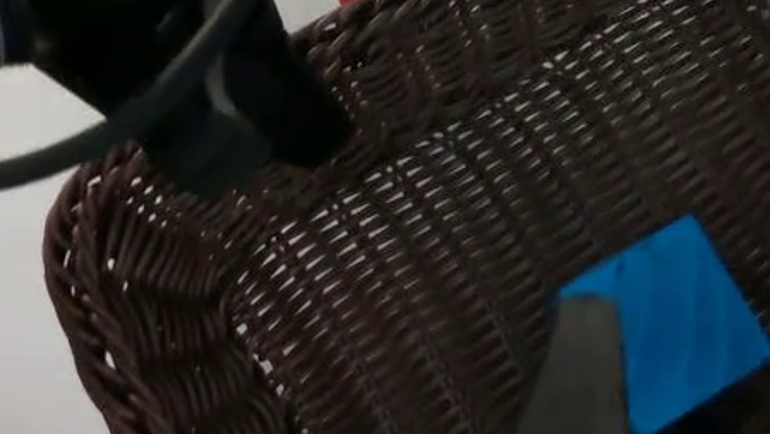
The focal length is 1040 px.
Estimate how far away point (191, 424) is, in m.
0.335
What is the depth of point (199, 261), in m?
0.396
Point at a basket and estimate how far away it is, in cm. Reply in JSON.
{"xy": [709, 30], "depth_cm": 44.7}
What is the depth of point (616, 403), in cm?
9.2
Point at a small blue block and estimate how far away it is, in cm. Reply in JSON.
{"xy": [693, 337], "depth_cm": 33.5}
